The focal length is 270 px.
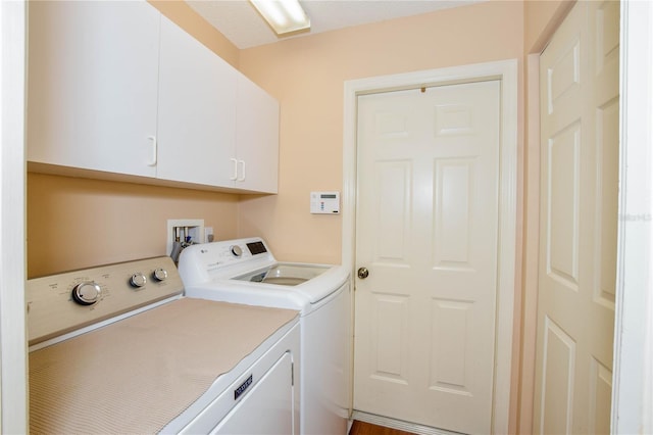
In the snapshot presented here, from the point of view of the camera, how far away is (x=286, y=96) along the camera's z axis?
6.38 ft

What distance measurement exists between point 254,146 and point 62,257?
104 centimetres

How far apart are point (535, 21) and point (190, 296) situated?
2172 mm

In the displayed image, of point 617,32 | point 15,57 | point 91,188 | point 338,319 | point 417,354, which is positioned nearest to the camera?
point 15,57

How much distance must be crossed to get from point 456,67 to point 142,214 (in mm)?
1945

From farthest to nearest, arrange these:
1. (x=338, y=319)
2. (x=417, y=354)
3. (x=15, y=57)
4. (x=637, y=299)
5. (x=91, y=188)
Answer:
(x=417, y=354)
(x=338, y=319)
(x=91, y=188)
(x=637, y=299)
(x=15, y=57)

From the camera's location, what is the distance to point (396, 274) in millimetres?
1779

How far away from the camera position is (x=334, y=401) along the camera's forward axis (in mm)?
1392

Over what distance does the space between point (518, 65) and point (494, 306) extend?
4.57 feet

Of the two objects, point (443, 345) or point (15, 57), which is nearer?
point (15, 57)

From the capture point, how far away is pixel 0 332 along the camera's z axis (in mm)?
340

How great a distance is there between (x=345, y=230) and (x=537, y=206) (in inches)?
42.0

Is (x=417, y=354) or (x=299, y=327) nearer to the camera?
(x=299, y=327)

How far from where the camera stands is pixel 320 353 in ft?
4.00

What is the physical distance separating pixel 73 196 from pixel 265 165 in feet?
3.22

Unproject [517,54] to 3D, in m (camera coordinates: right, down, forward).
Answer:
(1.08, -0.92, 1.49)

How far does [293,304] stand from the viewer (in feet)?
3.58

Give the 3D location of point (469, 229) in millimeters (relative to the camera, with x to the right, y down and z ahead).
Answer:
(892, 73, 1651)

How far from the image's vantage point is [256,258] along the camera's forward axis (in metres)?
1.77

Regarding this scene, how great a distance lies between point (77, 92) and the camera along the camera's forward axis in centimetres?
79

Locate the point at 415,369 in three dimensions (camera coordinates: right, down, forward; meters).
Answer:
(0.59, 1.00, 1.74)

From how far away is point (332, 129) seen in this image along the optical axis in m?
1.84

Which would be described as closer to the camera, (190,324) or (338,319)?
(190,324)
